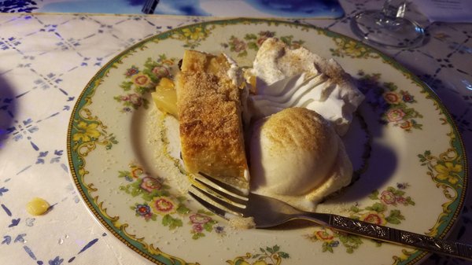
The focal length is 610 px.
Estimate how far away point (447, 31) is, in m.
0.554
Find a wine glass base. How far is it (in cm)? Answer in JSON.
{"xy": [387, 30], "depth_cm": 54.4}
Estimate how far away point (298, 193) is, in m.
0.385
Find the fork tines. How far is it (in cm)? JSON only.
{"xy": [217, 196], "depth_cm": 37.8}
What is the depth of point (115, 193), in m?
0.363
